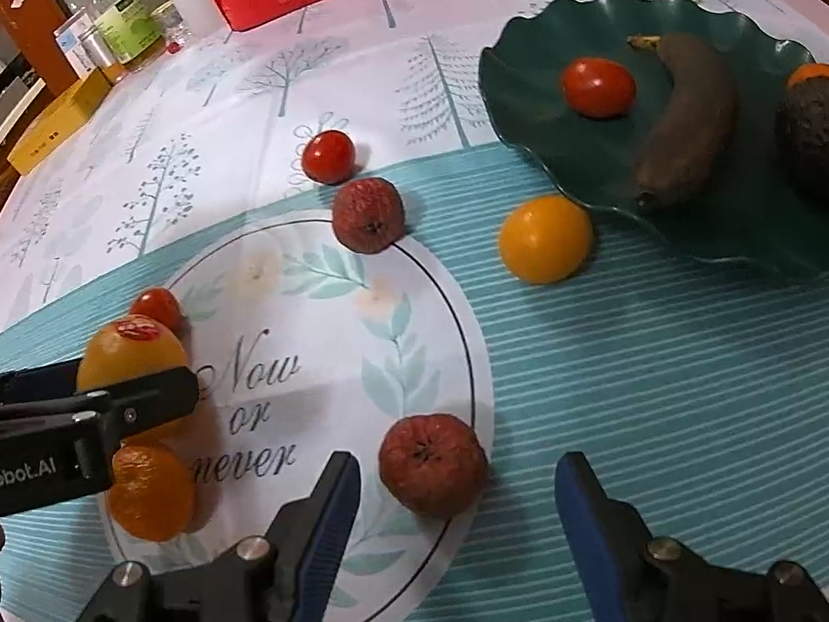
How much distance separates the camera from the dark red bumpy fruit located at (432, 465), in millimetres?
I'd estimate 120 mm.

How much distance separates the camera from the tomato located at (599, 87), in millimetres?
I'd estimate 177 mm.

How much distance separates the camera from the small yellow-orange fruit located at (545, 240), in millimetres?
I'd estimate 145 mm.

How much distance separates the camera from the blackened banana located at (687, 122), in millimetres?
I'd estimate 145 mm.

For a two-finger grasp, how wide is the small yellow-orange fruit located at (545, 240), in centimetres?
Best guess: 3.5 cm.

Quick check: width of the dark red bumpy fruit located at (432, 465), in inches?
My estimate is 1.3 in.

